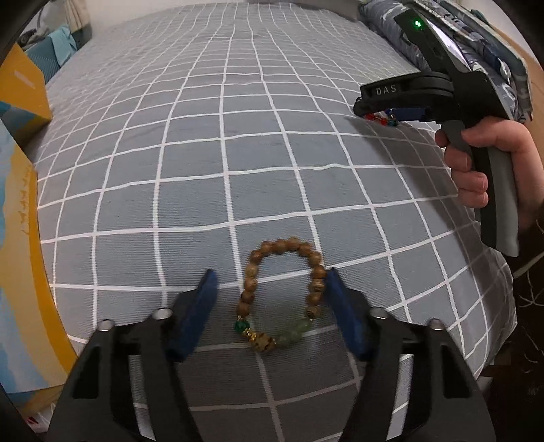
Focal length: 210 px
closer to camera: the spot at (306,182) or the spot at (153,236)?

The spot at (153,236)

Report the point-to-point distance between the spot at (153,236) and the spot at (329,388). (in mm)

Approximately 137 millimeters

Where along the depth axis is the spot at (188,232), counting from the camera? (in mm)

Approximately 118 millimeters

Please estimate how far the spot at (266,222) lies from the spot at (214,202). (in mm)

Approximately 35 millimeters

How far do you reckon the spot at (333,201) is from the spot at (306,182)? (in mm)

Approximately 23 millimeters

